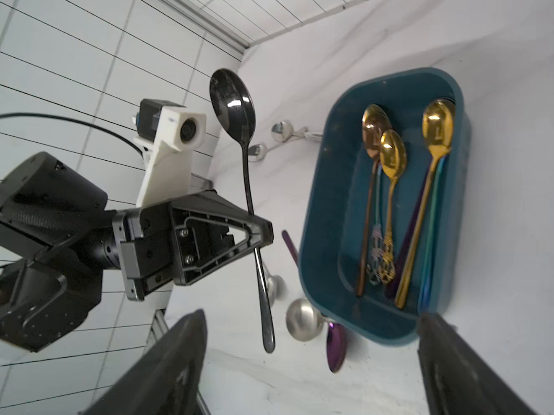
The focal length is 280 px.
Q: Find the gripper displacement, left-right and up-down in the camera view, that aligns it with the dark teal storage box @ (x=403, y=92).
A) 10.3 centimeters to the right, then 1.8 centimeters up B) 10.3 centimeters to the left, then 1.8 centimeters up
A: A)
Q: Find the gripper displacement, left-right and up-down in the camera view, that aligns it with the black spoon @ (x=233, y=106).
A) 5.8 centimeters to the right, then 3.3 centimeters down B) 5.8 centimeters to the right, then 3.3 centimeters up C) 5.8 centimeters to the left, then 3.3 centimeters down D) 5.8 centimeters to the left, then 3.3 centimeters up
A: D)
Q: If the gripper moves 38 centimeters in the direction it points, is it still short of the dark teal storage box, or not?
A) No B) Yes
A: A)
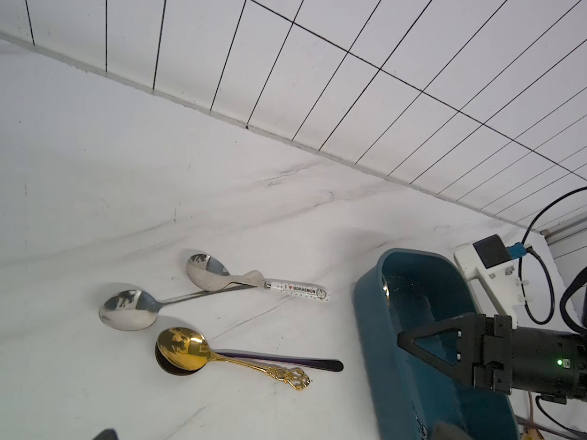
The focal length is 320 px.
Q: If the gripper moves 8 centimeters in the direction it points, is it still short of the gold spoon @ (x=185, y=348), or not?
A) No B) Yes
A: B)
